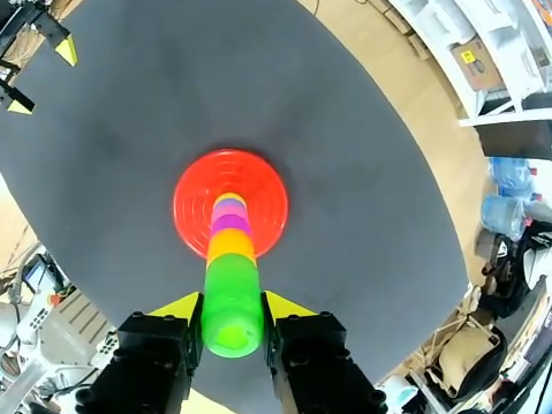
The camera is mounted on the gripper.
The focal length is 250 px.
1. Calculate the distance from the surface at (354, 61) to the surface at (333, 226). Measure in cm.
29.0 centimeters.
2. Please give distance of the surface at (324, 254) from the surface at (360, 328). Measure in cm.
19.7 centimeters.
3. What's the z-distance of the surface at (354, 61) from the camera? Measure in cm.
35.8 centimeters.
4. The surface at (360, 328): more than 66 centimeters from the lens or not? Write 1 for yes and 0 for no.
0
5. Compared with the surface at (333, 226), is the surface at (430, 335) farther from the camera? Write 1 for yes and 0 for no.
1
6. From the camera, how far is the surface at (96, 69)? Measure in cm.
28.9 centimeters.
